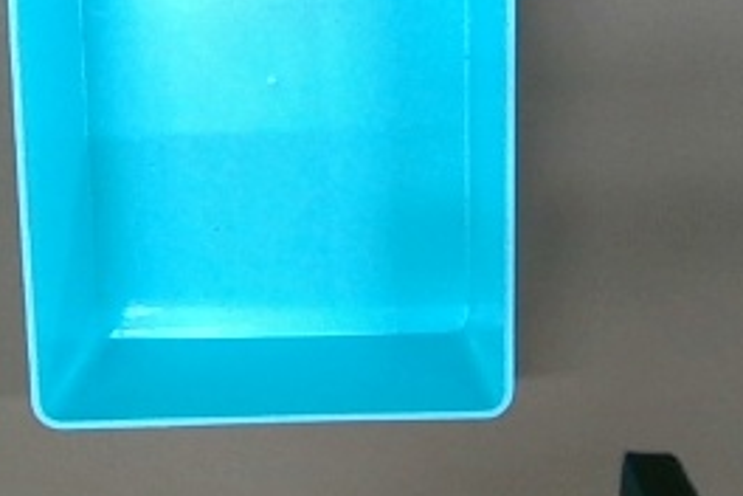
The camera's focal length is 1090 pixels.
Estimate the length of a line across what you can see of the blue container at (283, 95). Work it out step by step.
Actual span ≈ 24.5 cm
Opposite edges: (16, 99), (511, 92)
Span in pixels = √((511 − 16)² + (99 − 92)²) = 495 px
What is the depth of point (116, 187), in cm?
63.0
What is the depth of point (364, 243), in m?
0.640
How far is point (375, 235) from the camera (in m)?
0.640
